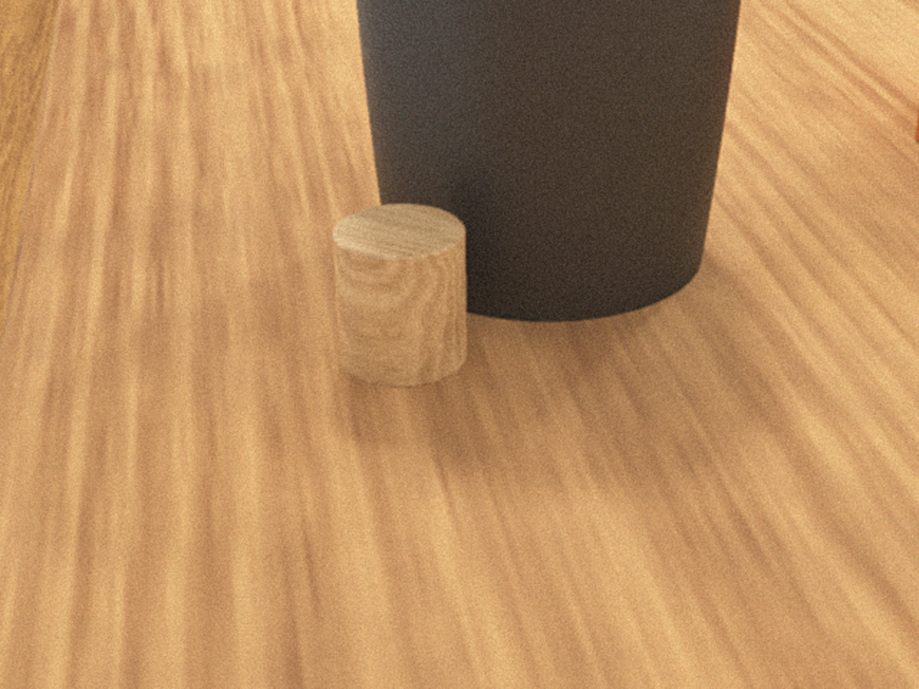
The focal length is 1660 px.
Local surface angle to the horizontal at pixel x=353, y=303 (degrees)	90 degrees
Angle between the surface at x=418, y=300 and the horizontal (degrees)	90 degrees
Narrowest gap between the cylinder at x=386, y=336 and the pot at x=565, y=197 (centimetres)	1.1 centimeters
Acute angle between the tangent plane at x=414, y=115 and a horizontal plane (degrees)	86 degrees
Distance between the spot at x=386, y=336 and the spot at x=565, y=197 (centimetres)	6.5 centimeters
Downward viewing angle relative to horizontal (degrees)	28 degrees
